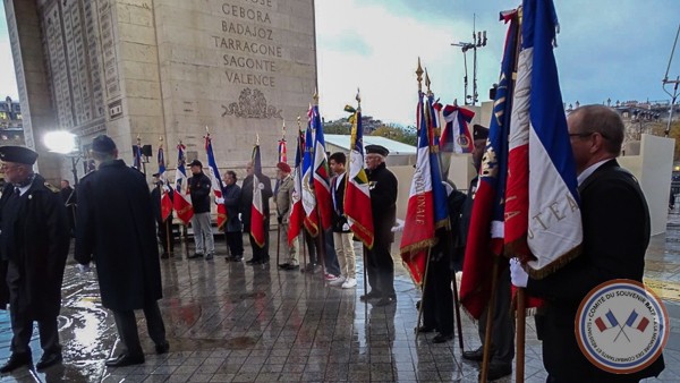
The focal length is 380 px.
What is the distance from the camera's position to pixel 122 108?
1102 centimetres

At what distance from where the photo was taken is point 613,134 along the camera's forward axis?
5.40ft

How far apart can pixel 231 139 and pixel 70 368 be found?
9090mm

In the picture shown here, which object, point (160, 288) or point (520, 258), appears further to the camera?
point (160, 288)

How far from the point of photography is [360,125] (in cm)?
536

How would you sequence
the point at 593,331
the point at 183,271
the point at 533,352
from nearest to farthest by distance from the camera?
the point at 593,331 → the point at 533,352 → the point at 183,271

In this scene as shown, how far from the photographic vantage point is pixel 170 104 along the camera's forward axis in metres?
11.2

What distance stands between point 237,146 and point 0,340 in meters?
8.33

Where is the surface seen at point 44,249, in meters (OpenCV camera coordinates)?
(-2.85, 0.56, 3.69)

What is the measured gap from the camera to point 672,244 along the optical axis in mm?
8320

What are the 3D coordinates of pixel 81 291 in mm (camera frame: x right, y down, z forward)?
(-4378, 1696, 6469)

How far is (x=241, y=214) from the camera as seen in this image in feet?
27.3

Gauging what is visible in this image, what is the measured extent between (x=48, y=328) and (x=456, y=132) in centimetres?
447

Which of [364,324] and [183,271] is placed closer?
[364,324]

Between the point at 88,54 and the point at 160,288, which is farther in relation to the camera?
the point at 88,54

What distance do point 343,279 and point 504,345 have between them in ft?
10.7

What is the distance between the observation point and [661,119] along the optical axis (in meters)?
60.9

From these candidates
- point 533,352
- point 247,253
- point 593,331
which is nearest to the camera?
point 593,331

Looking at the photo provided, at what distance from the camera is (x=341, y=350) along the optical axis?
12.4 ft

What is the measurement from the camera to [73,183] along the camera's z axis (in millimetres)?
15289

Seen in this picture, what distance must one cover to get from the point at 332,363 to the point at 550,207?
2.60 meters

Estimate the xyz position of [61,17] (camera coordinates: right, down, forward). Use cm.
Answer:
(-998, -624, 1373)

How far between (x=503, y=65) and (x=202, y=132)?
10.6 m
